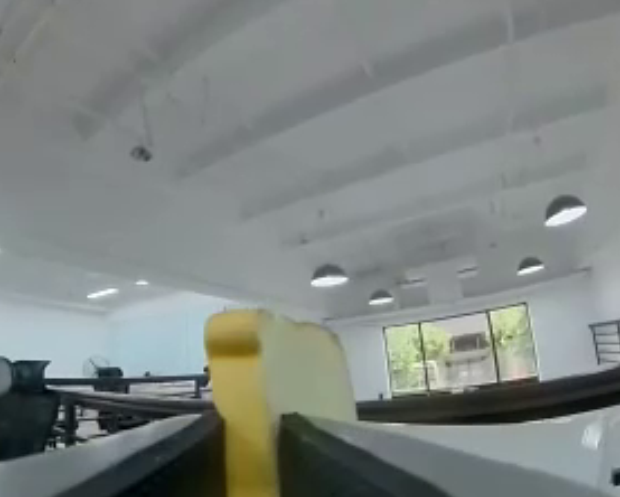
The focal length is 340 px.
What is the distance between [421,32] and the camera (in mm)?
2830

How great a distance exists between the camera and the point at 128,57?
246.7 centimetres

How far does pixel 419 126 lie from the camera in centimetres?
414.4

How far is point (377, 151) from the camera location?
4588 mm

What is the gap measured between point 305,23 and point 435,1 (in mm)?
1134

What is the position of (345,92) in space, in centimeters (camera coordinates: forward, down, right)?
(343.4, -163.5, 41.0)

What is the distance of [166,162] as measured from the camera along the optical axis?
4144 mm

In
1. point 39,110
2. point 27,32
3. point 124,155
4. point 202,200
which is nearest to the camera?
point 27,32

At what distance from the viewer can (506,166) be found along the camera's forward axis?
4.867 meters

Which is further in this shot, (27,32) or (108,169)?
(108,169)

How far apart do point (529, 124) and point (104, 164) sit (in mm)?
5443

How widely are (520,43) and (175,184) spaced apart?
444.3cm

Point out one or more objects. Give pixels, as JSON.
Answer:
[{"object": "slice", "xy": [249, 469]}]

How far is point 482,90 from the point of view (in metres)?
3.572

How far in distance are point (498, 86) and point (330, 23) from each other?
2132 mm

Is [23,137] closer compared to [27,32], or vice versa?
[27,32]

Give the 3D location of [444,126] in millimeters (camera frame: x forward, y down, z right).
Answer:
(4176, -1540, 1743)

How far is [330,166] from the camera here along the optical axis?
15.852ft
